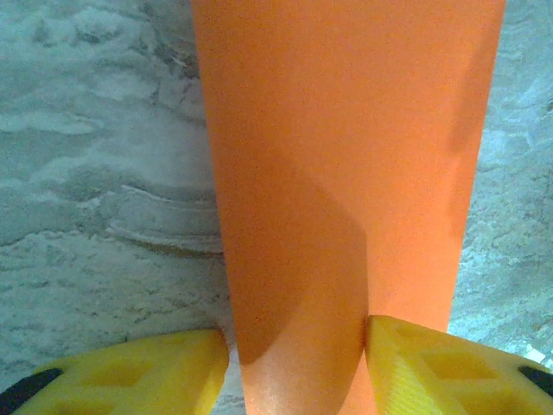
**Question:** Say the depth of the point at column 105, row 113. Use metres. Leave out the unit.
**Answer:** 0.061

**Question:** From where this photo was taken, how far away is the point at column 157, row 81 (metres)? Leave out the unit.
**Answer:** 0.062

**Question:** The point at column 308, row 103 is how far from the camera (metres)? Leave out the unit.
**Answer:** 0.072

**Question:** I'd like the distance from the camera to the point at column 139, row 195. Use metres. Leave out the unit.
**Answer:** 0.068

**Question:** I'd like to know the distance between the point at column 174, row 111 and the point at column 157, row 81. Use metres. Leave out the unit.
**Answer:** 0.006

